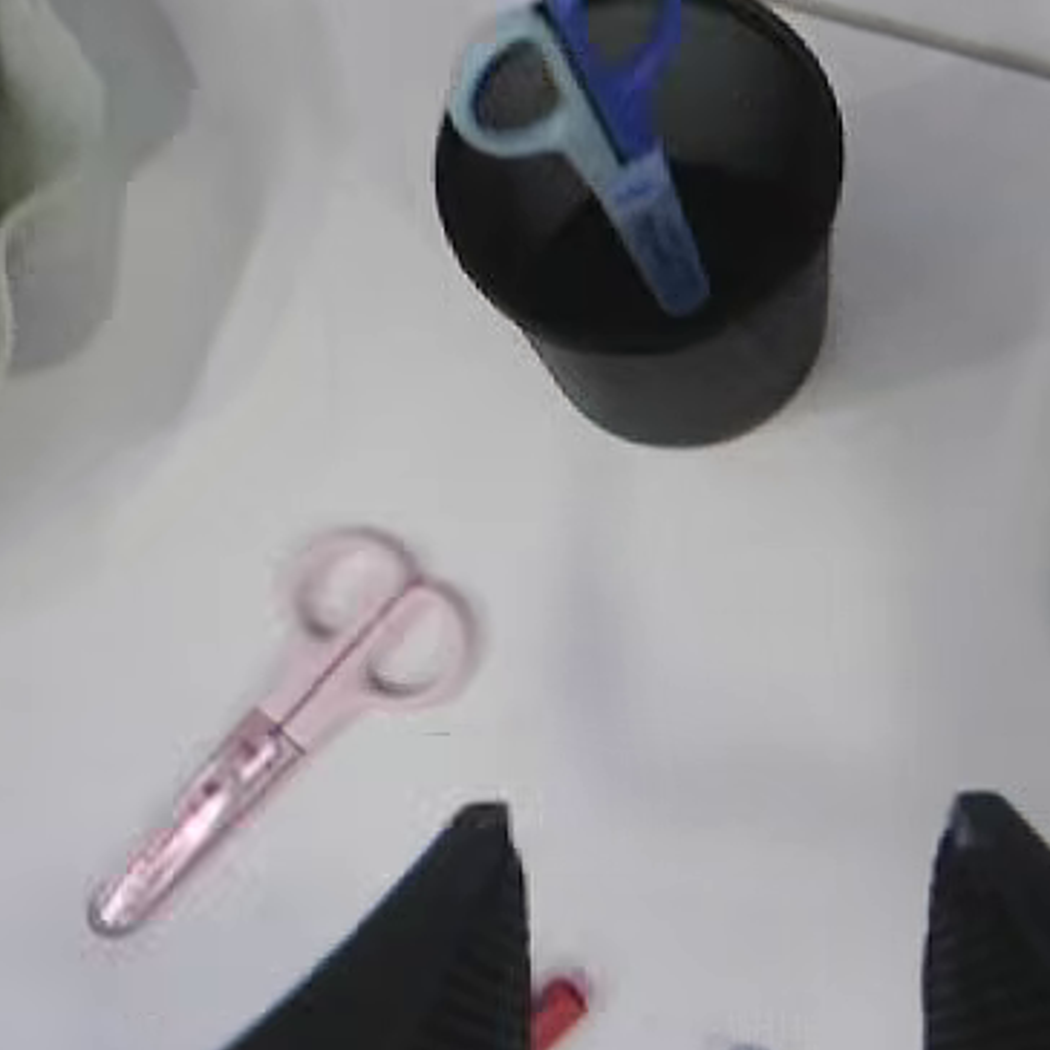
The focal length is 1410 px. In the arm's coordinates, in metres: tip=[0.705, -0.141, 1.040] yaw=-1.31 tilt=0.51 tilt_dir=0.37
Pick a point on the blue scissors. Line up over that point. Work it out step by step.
Blue scissors: pixel (601, 122)
Where the gripper would land: (764, 716)
Offset right in the picture ≈ -0.032 m
Offset up in the picture ≈ 0.129 m
Picture right, in the arm's axes = (cos(yaw), sin(yaw)) = (cos(-1.31), sin(-1.31)) = (0.258, -0.966)
Picture up, in the arm's axes = (-sin(yaw), cos(yaw)) = (0.966, 0.258)
Move = offset right × picture right + offset up × picture up = -0.032 × (0.258, -0.966) + 0.129 × (0.966, 0.258) = (0.116, 0.064) m
New position = tip + move = (0.705, -0.141) + (0.116, 0.064) = (0.821, -0.077) m
Length of the move = √(0.116² + 0.064²) = 0.132 m
Lined up before the move (within 0.02 m)? 0.132 ≥ 0.02, so no
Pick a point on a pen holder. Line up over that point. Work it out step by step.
Pen holder: pixel (748, 122)
Where the gripper would land: (764, 716)
Offset right in the picture ≈ -0.001 m
Offset up in the picture ≈ 0.140 m
Picture right, in the arm's axes = (cos(yaw), sin(yaw)) = (cos(-1.31), sin(-1.31)) = (0.258, -0.966)
Picture up, in the arm's axes = (-sin(yaw), cos(yaw)) = (0.966, 0.258)
Move = offset right × picture right + offset up × picture up = -0.001 × (0.258, -0.966) + 0.140 × (0.966, 0.258) = (0.135, 0.037) m
New position = tip + move = (0.705, -0.141) + (0.135, 0.037) = (0.840, -0.104) m
Length of the move = √(0.135² + 0.037²) = 0.140 m
Lined up before the move (within 0.02 m)? 0.140 ≥ 0.02, so no
